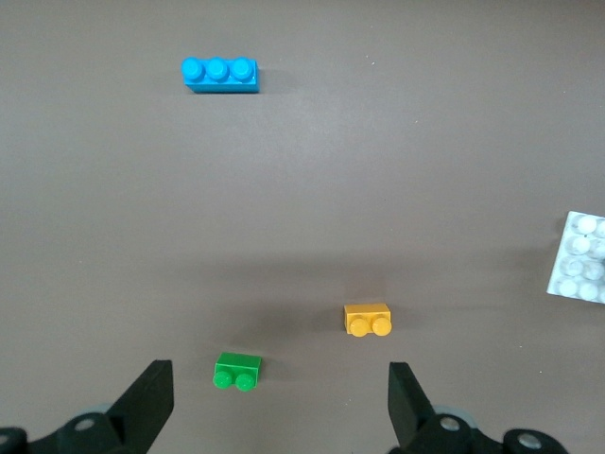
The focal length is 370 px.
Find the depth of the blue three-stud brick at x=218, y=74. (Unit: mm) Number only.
467
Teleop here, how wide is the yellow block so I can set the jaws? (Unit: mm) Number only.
43
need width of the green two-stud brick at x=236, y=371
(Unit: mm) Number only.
65
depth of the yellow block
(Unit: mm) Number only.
517
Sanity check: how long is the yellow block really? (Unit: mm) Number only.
65
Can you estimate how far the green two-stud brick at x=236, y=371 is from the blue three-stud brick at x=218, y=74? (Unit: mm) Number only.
408
